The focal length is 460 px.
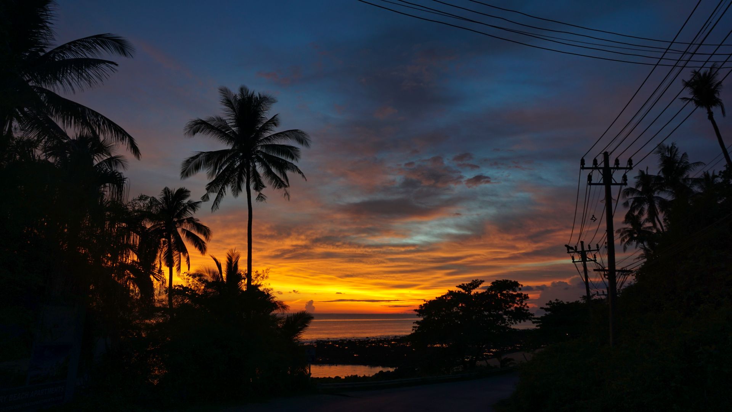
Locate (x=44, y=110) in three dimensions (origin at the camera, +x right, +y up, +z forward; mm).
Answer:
(-9467, 2815, 13594)

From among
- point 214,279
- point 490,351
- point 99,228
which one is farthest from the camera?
point 490,351

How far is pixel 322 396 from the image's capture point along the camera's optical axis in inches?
728

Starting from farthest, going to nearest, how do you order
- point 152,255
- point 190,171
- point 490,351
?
point 490,351 > point 190,171 > point 152,255

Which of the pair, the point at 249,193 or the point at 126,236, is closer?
the point at 126,236

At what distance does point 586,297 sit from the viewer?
1523 inches

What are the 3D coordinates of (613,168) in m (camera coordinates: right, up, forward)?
(11.01, 1.67, 20.53)

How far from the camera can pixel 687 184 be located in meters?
43.3

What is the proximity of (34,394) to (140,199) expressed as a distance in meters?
5.56

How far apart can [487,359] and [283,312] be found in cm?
2704

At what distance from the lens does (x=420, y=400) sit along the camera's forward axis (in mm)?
17469

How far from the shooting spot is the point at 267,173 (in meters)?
25.2

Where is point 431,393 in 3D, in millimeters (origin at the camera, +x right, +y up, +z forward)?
(2885, -8299, 20469)

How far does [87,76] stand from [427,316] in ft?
112

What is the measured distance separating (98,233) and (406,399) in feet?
39.9

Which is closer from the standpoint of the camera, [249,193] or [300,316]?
[300,316]

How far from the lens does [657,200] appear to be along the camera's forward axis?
46.1m

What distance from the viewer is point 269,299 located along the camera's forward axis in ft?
63.2

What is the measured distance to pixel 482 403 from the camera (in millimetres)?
17469

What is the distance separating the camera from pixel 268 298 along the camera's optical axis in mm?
19250

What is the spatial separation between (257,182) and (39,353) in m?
15.2

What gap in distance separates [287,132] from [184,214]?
16408 mm

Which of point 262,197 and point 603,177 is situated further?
point 262,197
